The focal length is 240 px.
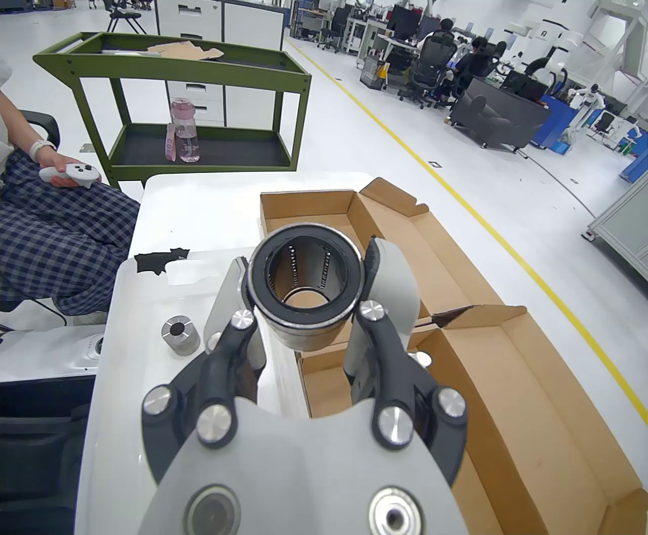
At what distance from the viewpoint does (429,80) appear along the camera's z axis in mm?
3841

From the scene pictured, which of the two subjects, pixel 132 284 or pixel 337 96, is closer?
pixel 132 284

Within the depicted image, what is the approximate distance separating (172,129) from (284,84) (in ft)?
1.589

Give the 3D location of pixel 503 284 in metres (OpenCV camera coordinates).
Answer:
(1.195, 0.161, 1.462)

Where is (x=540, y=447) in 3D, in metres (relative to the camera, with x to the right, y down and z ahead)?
(0.305, 0.252, 0.287)

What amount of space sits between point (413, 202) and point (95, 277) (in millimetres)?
776

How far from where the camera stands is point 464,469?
11.54 inches

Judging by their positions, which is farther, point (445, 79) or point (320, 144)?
point (445, 79)

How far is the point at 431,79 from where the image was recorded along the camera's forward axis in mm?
3823

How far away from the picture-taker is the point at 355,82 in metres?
4.101

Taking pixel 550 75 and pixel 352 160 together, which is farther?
pixel 550 75

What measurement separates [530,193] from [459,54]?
9.126ft

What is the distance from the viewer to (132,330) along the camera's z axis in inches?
13.57

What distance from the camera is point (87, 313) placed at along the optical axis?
23.13 inches

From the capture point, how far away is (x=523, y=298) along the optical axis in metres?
1.414

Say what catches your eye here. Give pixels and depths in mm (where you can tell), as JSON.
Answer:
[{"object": "bearing", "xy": [305, 289]}, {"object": "small steel bushing", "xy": [180, 335], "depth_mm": 308}, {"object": "green cart", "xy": [182, 66], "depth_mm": 622}]

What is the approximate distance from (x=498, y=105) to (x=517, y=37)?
124.0 cm

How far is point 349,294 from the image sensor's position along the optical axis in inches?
4.08
